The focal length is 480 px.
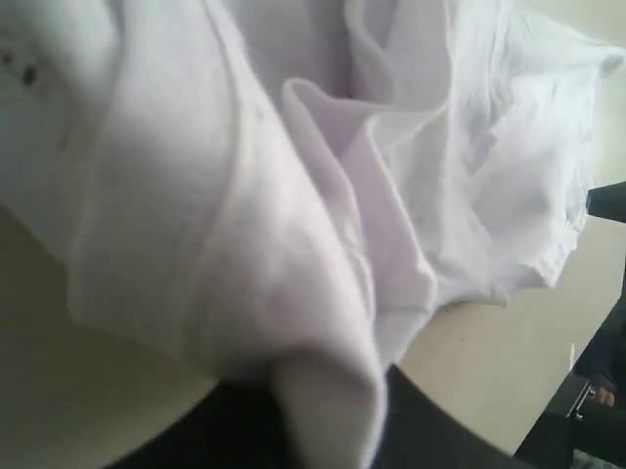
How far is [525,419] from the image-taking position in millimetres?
525

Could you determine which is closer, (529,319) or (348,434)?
(348,434)

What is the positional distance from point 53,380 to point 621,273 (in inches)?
40.65

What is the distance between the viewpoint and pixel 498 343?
42.8 cm

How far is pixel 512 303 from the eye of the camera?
1.456ft

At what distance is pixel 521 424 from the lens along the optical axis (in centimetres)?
51.3

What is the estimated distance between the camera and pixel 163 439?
6.4cm

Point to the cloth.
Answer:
(294, 195)

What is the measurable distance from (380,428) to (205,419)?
0.025 m

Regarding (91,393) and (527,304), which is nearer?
(91,393)

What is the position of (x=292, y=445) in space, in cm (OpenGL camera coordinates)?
(-0.2, -3.1, -6.4)

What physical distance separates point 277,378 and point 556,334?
598mm

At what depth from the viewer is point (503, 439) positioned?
1.532 feet

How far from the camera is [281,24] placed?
0.186 m

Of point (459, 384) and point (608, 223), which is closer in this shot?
point (459, 384)

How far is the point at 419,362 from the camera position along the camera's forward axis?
1.016 ft

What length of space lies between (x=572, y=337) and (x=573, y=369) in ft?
0.196

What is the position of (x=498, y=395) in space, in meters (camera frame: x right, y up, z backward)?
(0.170, -0.166, -0.442)
